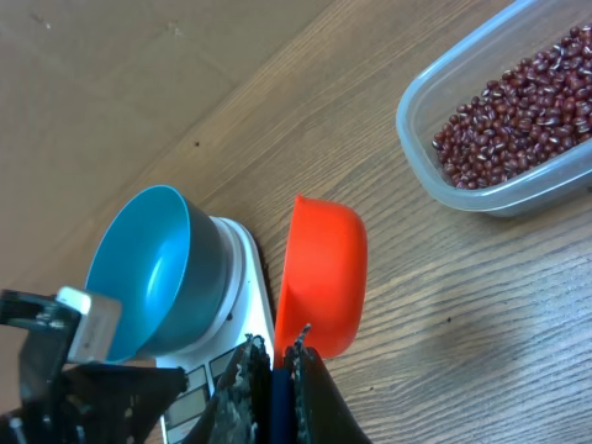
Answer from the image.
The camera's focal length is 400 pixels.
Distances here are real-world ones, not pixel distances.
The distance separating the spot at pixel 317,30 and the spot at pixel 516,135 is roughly 330 millimeters.
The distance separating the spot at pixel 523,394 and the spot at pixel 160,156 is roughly 574 millimeters.
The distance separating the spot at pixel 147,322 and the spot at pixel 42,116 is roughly 348 millimeters.
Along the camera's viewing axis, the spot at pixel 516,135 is 254 millimeters out.
